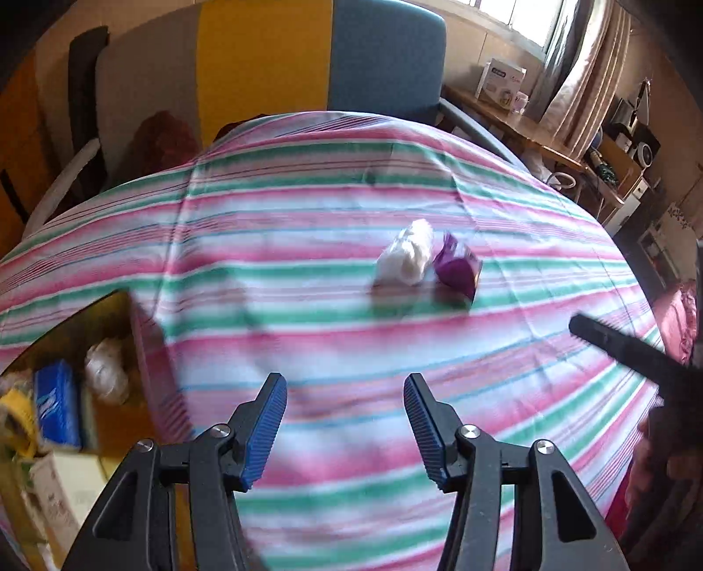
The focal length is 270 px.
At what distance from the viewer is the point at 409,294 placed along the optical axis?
236 millimetres

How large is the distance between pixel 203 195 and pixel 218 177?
0.114 feet

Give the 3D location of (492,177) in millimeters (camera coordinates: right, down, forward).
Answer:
(246, -215, 365)

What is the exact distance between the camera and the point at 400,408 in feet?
0.597

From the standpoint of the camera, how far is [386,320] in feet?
0.718

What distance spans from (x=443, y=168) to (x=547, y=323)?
244 millimetres

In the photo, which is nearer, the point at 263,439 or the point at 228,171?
the point at 263,439

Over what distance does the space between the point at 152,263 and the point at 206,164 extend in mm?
159

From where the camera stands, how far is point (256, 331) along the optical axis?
19.5cm

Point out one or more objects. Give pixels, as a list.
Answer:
- box [88,351]

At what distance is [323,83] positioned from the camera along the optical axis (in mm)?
569

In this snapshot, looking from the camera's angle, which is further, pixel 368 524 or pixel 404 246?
pixel 404 246

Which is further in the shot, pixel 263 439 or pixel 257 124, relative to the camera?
pixel 257 124

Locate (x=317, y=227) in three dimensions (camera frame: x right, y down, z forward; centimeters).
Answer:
(-2.8, -7.9, 26.1)

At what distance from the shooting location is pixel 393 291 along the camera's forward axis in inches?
9.26

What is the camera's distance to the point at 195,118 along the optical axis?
0.550m

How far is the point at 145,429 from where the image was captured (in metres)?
0.144

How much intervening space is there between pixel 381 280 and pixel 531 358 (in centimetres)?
17.1
